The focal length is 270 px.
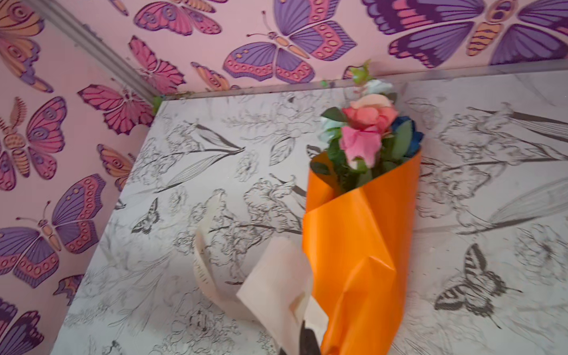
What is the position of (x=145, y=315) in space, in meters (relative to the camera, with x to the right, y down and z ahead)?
(-0.257, 0.243, 0.507)

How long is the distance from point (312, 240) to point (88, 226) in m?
0.664

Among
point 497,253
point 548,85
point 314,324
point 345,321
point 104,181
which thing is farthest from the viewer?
point 104,181

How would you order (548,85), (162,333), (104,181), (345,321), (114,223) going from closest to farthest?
(345,321) → (548,85) → (162,333) → (114,223) → (104,181)

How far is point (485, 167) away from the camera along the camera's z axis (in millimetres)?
354

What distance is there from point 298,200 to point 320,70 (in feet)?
0.849

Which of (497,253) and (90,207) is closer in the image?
(497,253)

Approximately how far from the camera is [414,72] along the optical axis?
0.484 meters

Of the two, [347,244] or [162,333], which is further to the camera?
[162,333]

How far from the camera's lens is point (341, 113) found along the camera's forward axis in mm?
375

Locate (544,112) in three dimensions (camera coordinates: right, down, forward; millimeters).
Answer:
(351, -81, 349)

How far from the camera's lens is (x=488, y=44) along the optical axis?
0.404 m

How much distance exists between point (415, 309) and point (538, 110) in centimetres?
30.1

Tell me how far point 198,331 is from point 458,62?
60.1cm

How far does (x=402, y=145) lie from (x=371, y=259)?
0.160 m

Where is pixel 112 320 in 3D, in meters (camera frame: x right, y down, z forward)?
(-0.339, 0.268, 0.539)

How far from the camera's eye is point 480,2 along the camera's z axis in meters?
0.362

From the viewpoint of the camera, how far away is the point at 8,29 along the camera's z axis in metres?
0.572

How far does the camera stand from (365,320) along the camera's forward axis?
27.1cm

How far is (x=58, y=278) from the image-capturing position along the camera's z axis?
2.127 ft

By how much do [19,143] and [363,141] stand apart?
0.689m

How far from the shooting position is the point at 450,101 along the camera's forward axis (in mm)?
413
